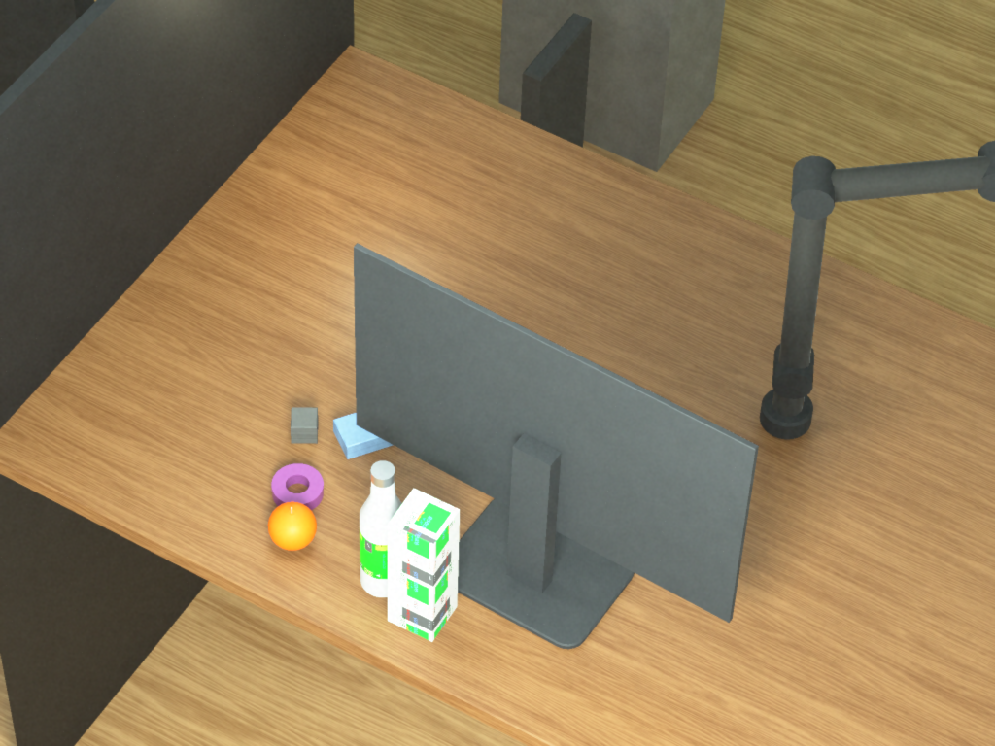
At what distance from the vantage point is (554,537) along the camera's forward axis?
376.8 cm

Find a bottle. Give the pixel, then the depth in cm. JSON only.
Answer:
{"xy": [377, 528], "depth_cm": 372.3}

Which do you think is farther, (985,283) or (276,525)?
(985,283)

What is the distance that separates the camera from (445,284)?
13.722 ft

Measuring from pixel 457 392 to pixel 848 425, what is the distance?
2.101ft

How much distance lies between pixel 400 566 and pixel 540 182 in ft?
2.71

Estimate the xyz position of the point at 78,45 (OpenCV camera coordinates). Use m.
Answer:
(-0.532, -0.416, 3.740)

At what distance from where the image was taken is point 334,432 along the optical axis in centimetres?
399.9

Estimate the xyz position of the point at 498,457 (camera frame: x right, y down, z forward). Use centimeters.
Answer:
(0.2, 10.6, 372.5)

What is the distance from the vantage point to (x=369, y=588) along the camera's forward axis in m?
3.83

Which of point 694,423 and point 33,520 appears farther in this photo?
point 33,520

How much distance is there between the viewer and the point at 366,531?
373.5 centimetres

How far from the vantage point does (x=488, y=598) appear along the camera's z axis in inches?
150.52

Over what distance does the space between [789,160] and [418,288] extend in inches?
82.36

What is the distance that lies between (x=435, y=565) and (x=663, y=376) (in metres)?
0.57

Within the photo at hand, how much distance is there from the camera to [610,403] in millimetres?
3512

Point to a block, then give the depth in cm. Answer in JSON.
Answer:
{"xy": [304, 425], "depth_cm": 396.6}

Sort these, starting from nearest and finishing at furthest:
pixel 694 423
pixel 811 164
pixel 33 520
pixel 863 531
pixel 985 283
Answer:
pixel 694 423
pixel 811 164
pixel 863 531
pixel 33 520
pixel 985 283

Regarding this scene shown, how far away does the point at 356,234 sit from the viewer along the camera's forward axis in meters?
4.24
